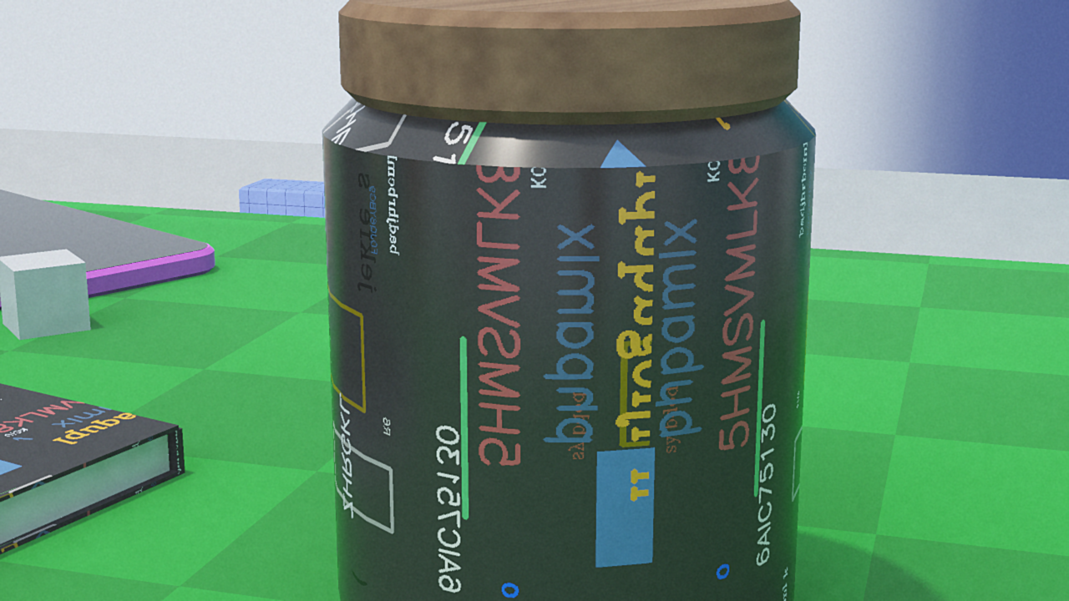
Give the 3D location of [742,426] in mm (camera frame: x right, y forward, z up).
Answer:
(30, 220, -18)

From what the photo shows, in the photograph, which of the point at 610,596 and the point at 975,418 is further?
the point at 975,418

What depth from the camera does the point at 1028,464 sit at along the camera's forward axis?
326 mm

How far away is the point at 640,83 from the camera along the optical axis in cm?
20.2

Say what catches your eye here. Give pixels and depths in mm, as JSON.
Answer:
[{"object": "jar", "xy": [568, 299], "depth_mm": 206}]

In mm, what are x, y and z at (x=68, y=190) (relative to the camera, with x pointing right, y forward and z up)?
(-1363, 4429, 321)

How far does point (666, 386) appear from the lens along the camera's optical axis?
0.211 meters

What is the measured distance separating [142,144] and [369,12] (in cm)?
524.3

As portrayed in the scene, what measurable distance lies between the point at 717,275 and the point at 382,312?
0.048 metres

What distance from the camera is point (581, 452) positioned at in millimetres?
211

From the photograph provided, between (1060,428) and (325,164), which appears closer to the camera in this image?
(325,164)

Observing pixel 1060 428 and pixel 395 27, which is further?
pixel 1060 428

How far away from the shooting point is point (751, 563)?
0.747ft

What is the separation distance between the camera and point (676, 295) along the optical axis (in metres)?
0.208

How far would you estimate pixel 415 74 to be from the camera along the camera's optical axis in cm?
20.8

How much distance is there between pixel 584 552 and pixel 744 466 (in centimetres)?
2.7

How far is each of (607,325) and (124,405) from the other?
0.632ft

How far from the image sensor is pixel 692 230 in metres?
0.207
